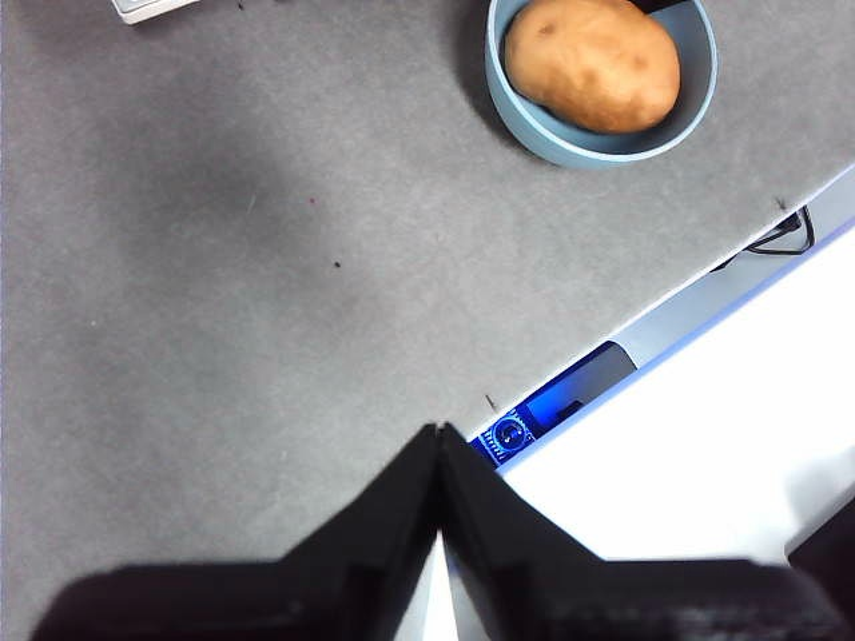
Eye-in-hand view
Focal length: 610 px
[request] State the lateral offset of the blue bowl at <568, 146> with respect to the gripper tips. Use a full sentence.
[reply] Compared with the fingertips, the blue bowl at <568, 146> sits off to the side by 0.062 m right.
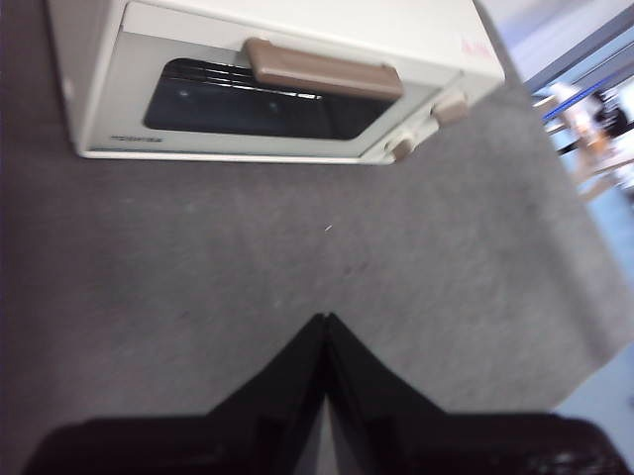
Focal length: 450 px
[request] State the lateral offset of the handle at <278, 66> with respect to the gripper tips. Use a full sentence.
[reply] Compared with the fingertips, the handle at <278, 66> sits off to the side by 0.031 m left.
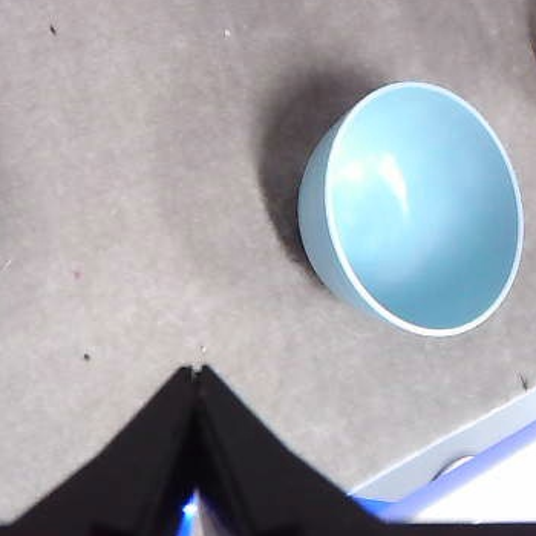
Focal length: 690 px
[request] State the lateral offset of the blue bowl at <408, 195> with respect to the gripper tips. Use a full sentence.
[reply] Compared with the fingertips, the blue bowl at <408, 195> sits off to the side by 0.118 m right.
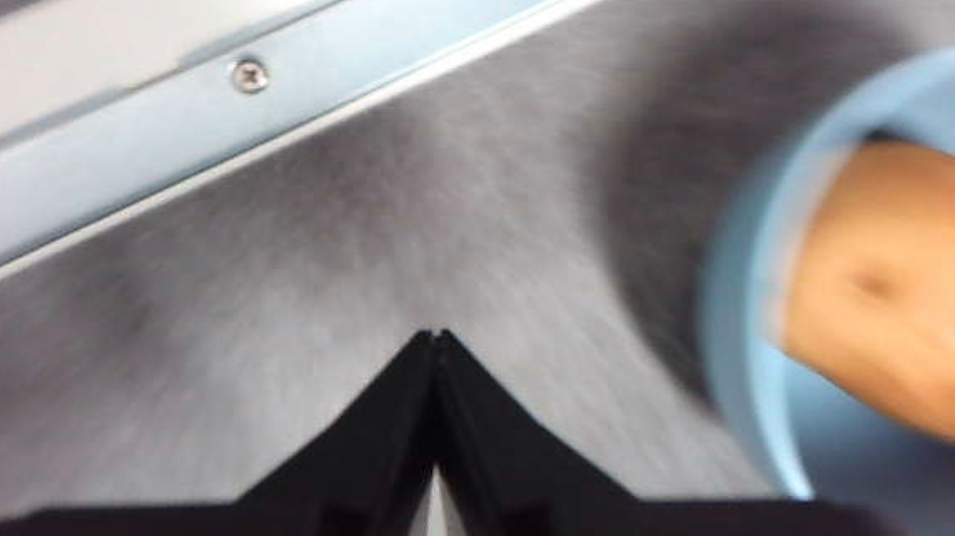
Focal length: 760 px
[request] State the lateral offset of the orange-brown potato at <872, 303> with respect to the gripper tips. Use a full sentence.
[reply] Compared with the fingertips, the orange-brown potato at <872, 303> sits off to the side by 0.092 m right.
